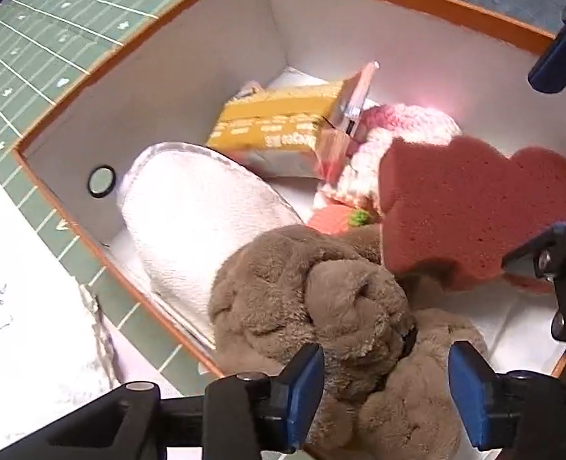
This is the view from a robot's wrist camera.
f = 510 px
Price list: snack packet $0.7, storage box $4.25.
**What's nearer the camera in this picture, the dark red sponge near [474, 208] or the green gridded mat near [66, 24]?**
dark red sponge

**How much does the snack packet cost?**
The snack packet costs $0.7.

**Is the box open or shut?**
Open at the top

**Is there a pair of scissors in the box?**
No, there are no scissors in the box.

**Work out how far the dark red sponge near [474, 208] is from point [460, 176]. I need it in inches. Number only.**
0.7

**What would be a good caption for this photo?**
Soft items and a shiny packet in a box, seen from between black gripper fingers.

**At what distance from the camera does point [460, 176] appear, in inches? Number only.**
9.2

